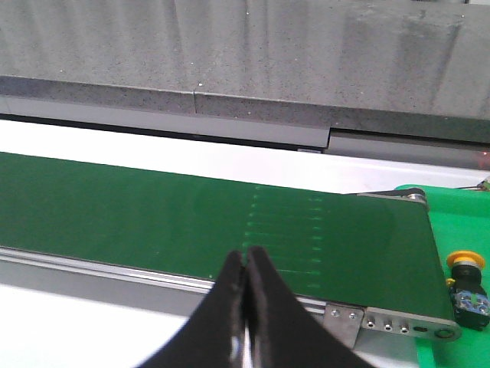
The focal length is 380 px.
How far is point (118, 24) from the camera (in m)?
0.863
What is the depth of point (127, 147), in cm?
65.3
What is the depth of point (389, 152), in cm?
62.0
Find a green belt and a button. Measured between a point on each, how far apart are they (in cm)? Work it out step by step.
Green belt: at (192, 221), depth ≈ 41.9 cm
Button: at (467, 282), depth ≈ 40.1 cm
Offset across the image ≈ 29.9 cm
Depth offset = 41.9 − 40.1 = 1.8 cm
Total distance = √(offset across the image² + depth offset²) = √(29.9² + 1.8²) = 30.0 cm
